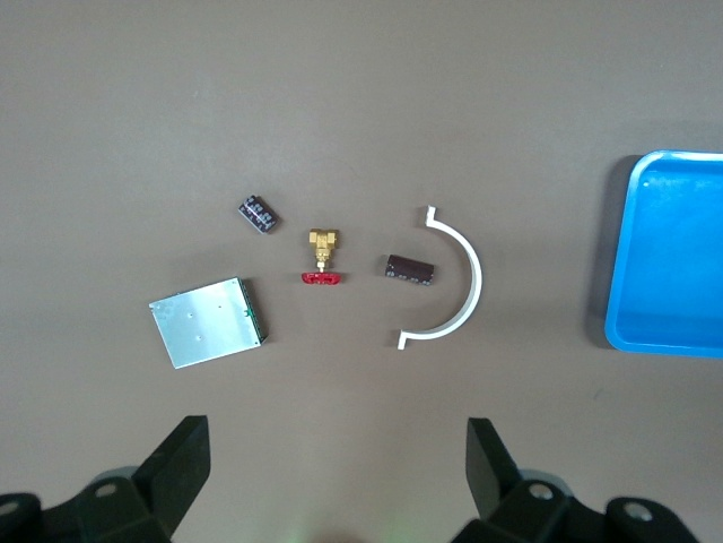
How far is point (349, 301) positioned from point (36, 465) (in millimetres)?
562

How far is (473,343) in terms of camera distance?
0.624 m

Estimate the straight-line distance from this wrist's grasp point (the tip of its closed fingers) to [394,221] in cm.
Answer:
45.7

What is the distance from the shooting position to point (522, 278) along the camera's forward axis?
604 mm

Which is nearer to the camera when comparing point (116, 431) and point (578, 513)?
point (578, 513)

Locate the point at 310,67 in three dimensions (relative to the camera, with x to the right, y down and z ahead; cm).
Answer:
(-7.1, -27.0, 56.4)

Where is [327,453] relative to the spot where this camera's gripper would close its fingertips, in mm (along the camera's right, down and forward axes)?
(-48, 206, 500)

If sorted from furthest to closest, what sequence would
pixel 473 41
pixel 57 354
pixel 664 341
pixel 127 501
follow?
1. pixel 57 354
2. pixel 664 341
3. pixel 473 41
4. pixel 127 501

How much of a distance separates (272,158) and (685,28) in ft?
1.784

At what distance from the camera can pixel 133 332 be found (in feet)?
2.094

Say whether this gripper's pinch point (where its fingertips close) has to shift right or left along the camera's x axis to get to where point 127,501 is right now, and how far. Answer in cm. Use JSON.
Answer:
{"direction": "left", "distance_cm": 4.5}

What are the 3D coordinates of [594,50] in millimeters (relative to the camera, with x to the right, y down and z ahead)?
(290, -285, 548)

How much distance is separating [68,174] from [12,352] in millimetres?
283

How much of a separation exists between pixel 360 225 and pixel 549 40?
1.097 feet

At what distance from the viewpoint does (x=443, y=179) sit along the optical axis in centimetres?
58.4

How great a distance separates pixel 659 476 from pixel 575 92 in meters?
0.572

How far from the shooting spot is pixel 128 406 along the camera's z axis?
0.660 m

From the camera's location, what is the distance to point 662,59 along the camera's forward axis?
1.796 feet

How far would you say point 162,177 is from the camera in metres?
0.596

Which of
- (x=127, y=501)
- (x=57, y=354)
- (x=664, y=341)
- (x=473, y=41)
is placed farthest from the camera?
(x=57, y=354)

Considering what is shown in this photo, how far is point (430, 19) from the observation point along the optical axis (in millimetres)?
548

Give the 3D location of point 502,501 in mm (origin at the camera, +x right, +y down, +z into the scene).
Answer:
(34, 55, 107)

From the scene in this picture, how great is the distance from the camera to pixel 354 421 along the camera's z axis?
653 mm

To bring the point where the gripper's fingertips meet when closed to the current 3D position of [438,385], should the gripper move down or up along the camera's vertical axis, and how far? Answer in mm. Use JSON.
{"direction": "down", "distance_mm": 96}

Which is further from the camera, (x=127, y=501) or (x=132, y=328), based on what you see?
(x=132, y=328)

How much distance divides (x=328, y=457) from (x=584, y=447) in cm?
38.5

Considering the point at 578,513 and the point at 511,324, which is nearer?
the point at 578,513
